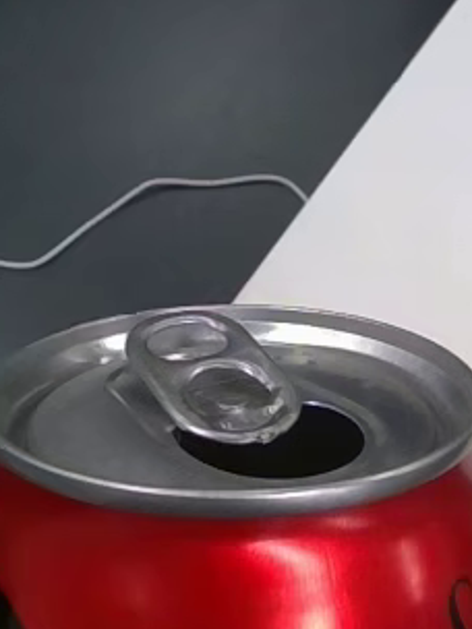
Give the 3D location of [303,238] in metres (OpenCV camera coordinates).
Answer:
(0.044, -0.049, 0.539)

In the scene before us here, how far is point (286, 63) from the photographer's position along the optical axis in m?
1.535

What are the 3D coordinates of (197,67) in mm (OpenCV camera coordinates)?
(-70, -452, 1512)

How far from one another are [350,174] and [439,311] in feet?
0.366

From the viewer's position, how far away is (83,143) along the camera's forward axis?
1.430 metres

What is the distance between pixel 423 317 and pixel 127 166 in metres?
0.981

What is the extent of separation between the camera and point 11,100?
144.8 centimetres

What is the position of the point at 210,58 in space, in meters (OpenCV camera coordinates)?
(-0.048, -0.470, 1.522)

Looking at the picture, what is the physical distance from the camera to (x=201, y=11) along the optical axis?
1.559 metres

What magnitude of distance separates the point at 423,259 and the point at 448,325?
0.049 m

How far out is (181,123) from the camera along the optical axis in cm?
146.6

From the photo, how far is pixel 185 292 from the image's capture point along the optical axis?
4.408 feet

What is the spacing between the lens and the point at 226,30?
5.080 ft

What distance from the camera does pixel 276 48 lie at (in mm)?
1544

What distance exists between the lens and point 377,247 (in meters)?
0.544
